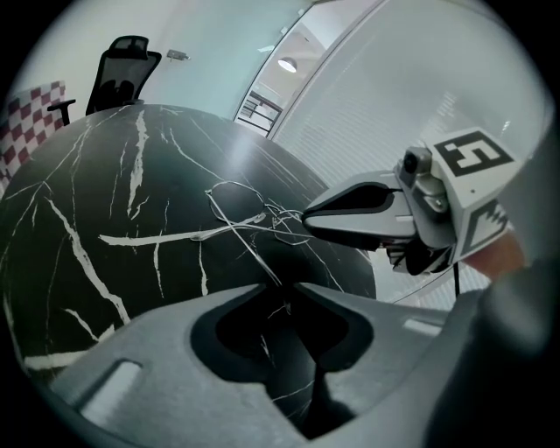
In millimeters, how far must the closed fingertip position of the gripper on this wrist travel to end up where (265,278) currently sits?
24

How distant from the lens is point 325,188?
49.2 centimetres

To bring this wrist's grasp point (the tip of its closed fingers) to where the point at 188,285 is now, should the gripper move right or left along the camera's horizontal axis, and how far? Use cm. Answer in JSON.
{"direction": "left", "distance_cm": 7.6}

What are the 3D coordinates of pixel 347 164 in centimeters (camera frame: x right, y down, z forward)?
(29.6, -24.8, 51.2)

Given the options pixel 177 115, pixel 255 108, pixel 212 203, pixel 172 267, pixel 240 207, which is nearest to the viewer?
pixel 172 267

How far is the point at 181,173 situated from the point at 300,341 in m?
0.233

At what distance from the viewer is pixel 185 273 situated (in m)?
0.085

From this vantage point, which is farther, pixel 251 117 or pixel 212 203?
pixel 251 117

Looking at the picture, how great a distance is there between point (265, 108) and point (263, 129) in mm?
332

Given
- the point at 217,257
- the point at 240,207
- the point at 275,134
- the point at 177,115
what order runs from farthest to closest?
1. the point at 275,134
2. the point at 177,115
3. the point at 240,207
4. the point at 217,257

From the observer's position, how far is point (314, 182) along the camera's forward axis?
457 millimetres

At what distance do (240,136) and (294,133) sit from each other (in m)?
0.458

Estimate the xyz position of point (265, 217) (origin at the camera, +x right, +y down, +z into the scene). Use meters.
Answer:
(-0.020, -0.005, 0.183)

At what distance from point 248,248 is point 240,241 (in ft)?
0.037

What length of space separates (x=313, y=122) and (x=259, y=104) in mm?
1525

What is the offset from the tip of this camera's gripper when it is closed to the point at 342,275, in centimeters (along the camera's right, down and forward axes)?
(8.8, 3.0, 7.3)

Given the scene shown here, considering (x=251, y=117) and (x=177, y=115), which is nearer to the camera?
(x=177, y=115)

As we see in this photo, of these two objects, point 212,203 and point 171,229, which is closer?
point 171,229

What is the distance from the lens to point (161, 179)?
0.402 feet

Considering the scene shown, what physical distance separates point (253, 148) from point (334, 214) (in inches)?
13.45

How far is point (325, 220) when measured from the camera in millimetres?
123

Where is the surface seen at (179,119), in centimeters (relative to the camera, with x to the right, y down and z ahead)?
(-27.0, -27.5, 25.3)

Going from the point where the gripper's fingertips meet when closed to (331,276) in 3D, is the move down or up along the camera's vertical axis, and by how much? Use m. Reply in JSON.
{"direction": "down", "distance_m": 0.024}

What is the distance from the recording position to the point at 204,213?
131 mm

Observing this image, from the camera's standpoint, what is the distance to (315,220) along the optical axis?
13.0cm

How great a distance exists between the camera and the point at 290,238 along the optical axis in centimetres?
18.0

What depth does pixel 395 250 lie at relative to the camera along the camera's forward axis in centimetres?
11.3
